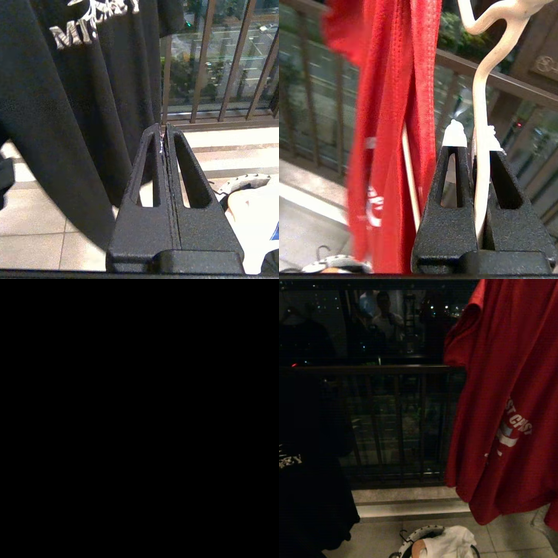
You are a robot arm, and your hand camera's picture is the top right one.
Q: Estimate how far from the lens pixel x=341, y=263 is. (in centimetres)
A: Approximately 100.1 cm.
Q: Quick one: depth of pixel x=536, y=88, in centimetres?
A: Approximately 68.4 cm.
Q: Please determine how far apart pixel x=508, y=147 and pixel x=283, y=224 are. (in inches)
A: Approximately 50.5 in.
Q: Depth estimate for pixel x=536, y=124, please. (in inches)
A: Approximately 30.4 in.
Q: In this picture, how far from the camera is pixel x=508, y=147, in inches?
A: Approximately 34.0 in.
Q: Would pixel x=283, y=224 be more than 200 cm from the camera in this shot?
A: No.
